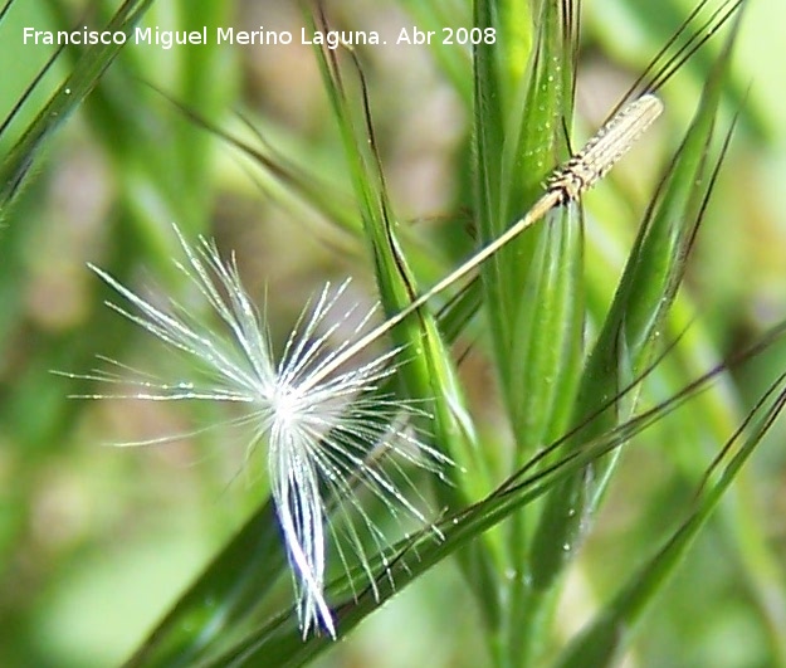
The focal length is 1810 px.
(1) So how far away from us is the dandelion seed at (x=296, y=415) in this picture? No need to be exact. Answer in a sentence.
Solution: The dandelion seed at (x=296, y=415) sits about 5 cm away.
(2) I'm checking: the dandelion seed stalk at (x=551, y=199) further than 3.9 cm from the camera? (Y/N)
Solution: Y
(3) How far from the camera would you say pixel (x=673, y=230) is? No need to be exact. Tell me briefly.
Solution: Around 5 cm.
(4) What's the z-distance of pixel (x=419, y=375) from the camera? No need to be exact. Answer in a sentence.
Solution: That's 5 cm.
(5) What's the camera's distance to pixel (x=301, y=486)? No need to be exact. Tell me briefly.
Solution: Roughly 5 cm.
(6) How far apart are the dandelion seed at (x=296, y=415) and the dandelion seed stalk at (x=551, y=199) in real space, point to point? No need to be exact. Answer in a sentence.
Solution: It's about 1 cm.
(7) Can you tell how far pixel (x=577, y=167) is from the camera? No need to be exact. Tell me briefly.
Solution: About 5 cm from the camera.
